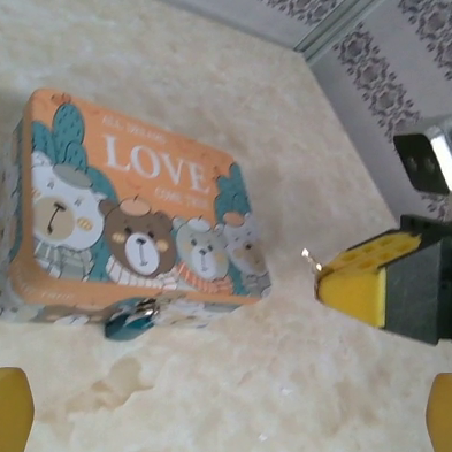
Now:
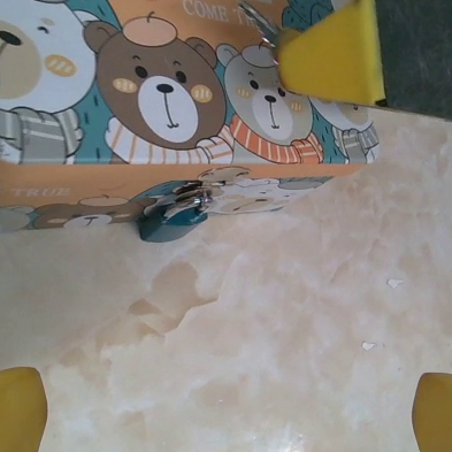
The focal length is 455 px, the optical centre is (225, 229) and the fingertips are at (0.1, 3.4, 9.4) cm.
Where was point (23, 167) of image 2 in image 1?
[58, 280]
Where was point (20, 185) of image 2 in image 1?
[47, 290]
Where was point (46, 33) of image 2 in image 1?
[78, 205]
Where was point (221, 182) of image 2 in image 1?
[167, 301]
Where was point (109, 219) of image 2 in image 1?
[86, 320]
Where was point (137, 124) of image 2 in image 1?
[123, 261]
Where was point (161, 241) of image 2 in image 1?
[119, 340]
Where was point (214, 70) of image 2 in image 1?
[170, 232]
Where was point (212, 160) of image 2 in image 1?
[164, 286]
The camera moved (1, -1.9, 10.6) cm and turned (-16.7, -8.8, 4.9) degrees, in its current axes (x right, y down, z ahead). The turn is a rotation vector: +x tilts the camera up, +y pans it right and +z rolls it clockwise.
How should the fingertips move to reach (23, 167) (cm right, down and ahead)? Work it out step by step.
Match in image 1: (58, 280)
Lens distortion: small
With the camera's turn undone = (58, 280) rotated by (16.7, 8.8, -4.9) degrees = (132, 158)
Shift in x = 132 − 23 = 109 px
Pixels from centre = 132 − 225 = -93 px
Depth = (focal length × move right − pixels from centre × move ahead) / shift = (455 × 1 − (-93) × 10.6) / 109 = (455 − (-985.8)) / 109 = 1440.8 / 109 = 13.2 cm
Right of the camera = (x − centre x) × depth / focal length = (23 − 225) × 13.2 / 455 = -5.9 cm
Down from the camera = (y − centre y) × depth / focal length = (167 − 229) × 13.2 / 455 = -1.8 cm
From the fingertips = (right, down, depth) − fingertips = (-5.9, -1.8, 13.2) − (0.1, 3.4, 9.4) = (-6.0, -5.2, 3.8) cm
If I closed now, would that point be between the fingertips? no
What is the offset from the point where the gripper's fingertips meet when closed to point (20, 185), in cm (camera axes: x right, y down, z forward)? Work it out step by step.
Match in image 1: (47, 290)
Lens distortion: small
With the camera's turn undone = (47, 290) rotated by (16.7, 8.8, -4.9) degrees = (124, 168)
Shift in x = 124 − 20 = 104 px
Pixels from centre = 124 − 225 = -101 px
Depth = (focal length × move right − pixels from centre × move ahead) / shift = (455 × 1 − (-101) × 10.6) / 104 = (455 − (-1070.6)) / 104 = 1525.6 / 104 = 14.7 cm
Right of the camera = (x − centre x) × depth / focal length = (20 − 225) × 14.7 / 455 = -6.6 cm
Down from the camera = (y − centre y) × depth / focal length = (185 − 229) × 14.7 / 455 = -1.4 cm
From the fingertips = (right, down, depth) − fingertips = (-6.6, -1.4, 14.7) − (0.1, 3.4, 9.4) = (-6.7, -4.8, 5.3) cm
If I closed now, would that point be between the fingertips? no
